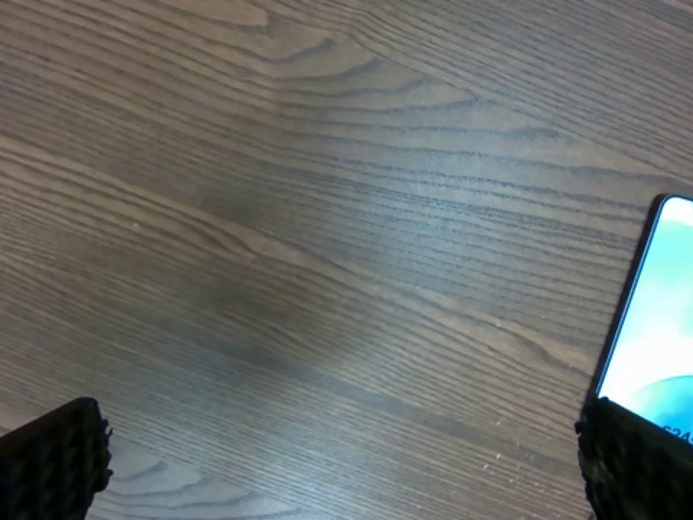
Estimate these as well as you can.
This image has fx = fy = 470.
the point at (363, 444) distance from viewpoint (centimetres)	30.4
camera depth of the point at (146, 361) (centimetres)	29.2
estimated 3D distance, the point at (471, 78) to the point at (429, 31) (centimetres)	3.7
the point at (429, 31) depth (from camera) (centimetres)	27.8
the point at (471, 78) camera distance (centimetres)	28.2
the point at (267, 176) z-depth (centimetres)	28.2
